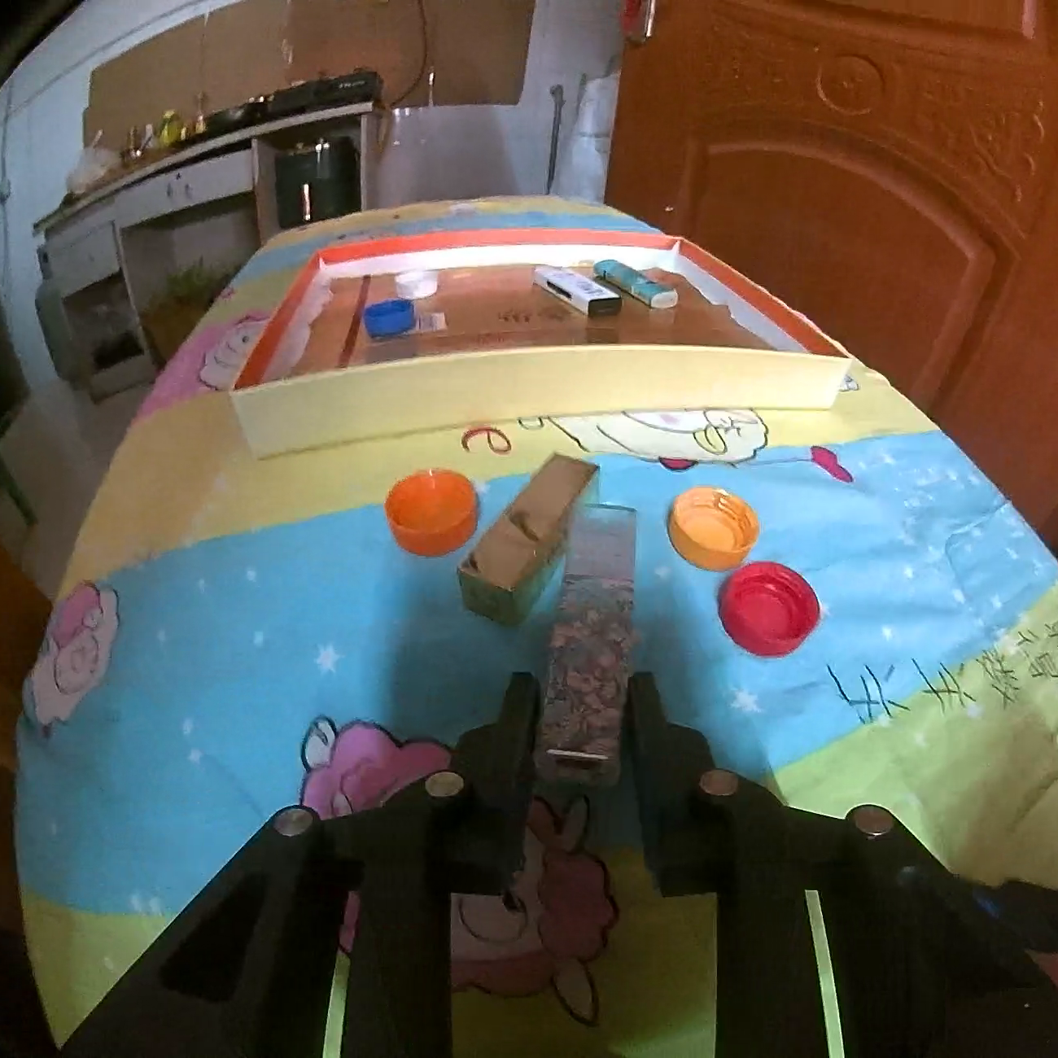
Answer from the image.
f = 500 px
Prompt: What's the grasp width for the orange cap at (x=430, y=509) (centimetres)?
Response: Something like 3.0 cm.

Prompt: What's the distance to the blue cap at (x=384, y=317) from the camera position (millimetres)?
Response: Roughly 242 mm.

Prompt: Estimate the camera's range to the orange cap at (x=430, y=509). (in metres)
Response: Roughly 0.159 m.

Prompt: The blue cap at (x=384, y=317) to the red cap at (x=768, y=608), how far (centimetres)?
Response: I get 24.5 cm.

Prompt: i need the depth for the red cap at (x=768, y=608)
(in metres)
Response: I'd estimate 0.152 m.

